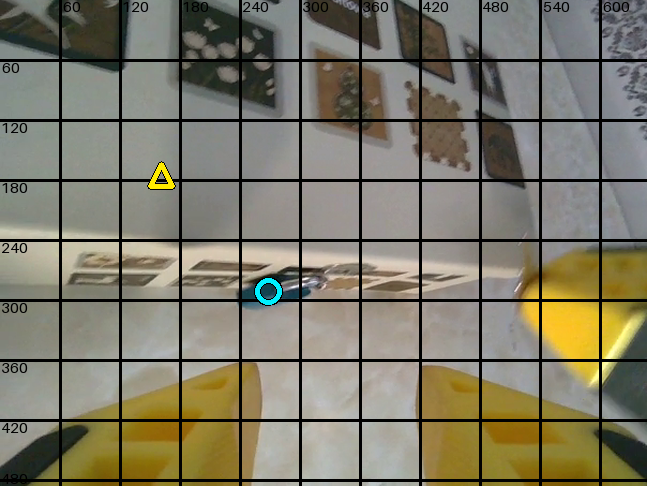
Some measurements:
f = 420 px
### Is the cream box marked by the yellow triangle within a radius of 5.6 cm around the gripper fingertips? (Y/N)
N.

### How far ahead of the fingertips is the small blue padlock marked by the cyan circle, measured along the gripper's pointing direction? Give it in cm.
7.7

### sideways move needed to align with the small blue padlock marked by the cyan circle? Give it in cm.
left 2.9

